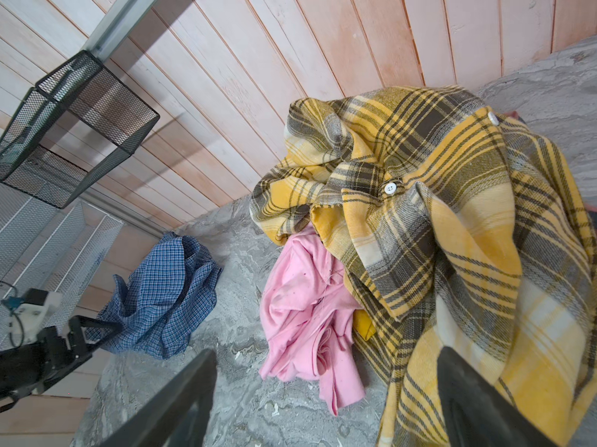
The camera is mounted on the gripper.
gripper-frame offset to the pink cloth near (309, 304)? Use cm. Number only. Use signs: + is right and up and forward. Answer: (-1.6, -13.7, +16.5)
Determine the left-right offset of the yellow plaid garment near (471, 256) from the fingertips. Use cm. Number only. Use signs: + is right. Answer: +10.3
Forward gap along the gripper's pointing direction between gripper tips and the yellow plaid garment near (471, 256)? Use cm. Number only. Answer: 8.0
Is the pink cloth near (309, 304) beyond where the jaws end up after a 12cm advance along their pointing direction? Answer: Yes.
